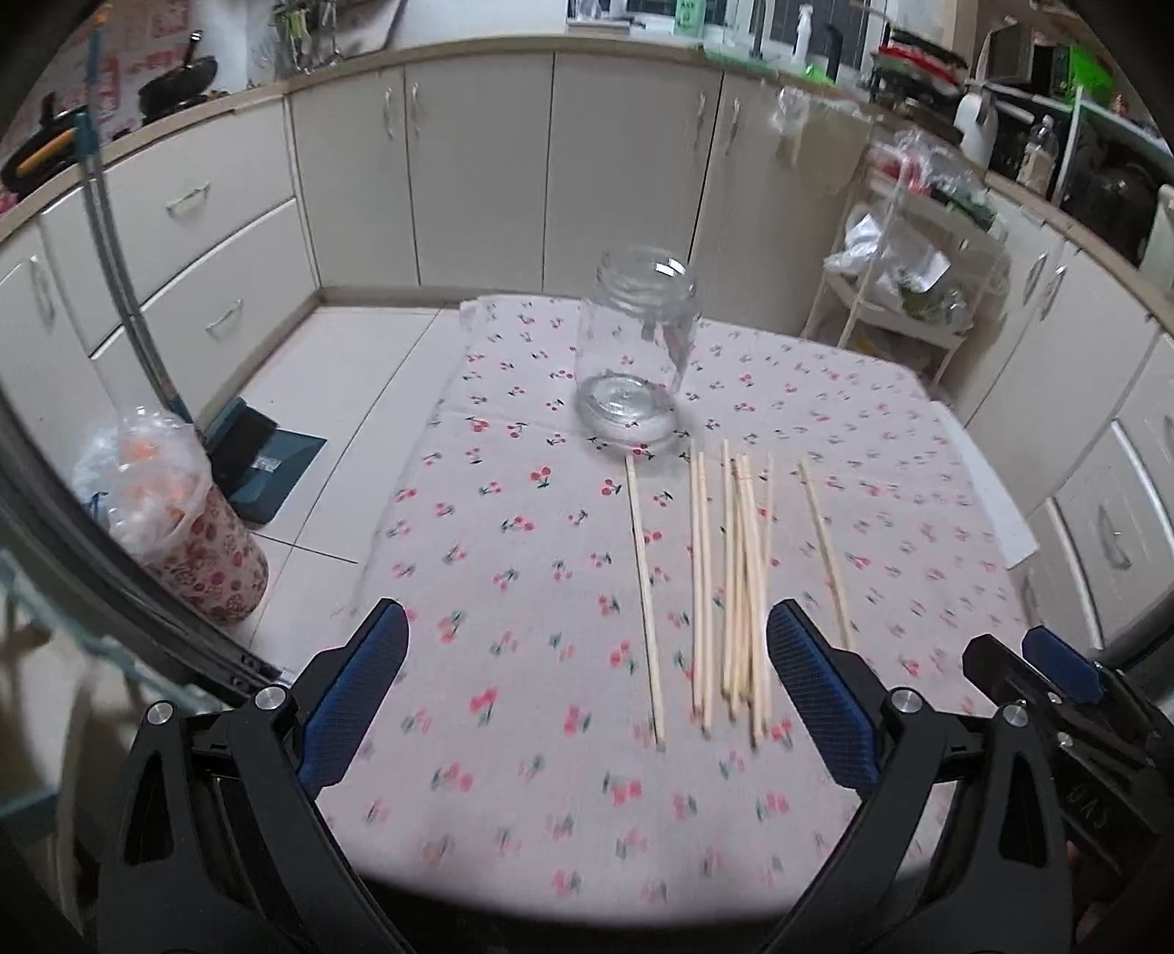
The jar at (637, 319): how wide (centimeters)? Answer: ~8 centimeters.
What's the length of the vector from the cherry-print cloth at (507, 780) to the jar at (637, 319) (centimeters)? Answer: ~27 centimeters.
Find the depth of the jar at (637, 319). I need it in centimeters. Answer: ~27 centimeters.
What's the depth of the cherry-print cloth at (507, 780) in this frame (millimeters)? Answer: ~178 millimeters.
